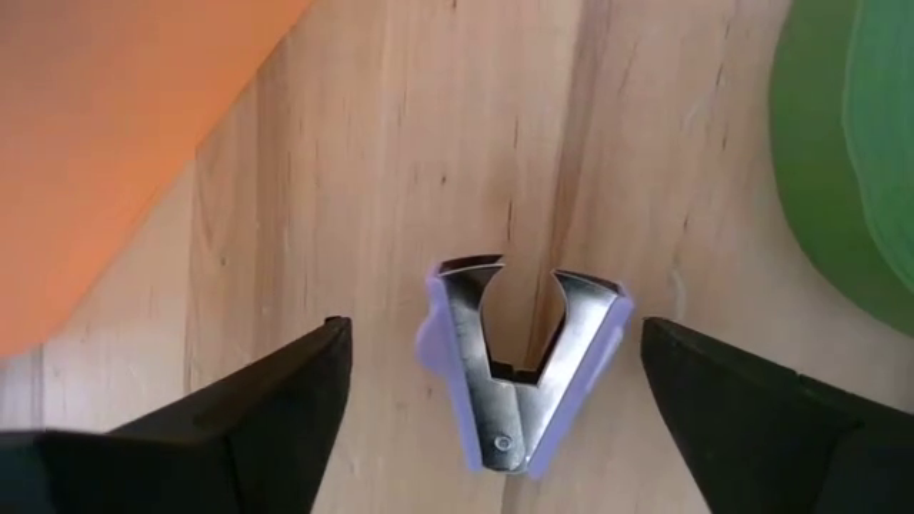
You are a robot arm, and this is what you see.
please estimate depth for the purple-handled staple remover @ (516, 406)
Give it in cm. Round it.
9 centimeters
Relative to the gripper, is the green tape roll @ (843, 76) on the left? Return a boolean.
false
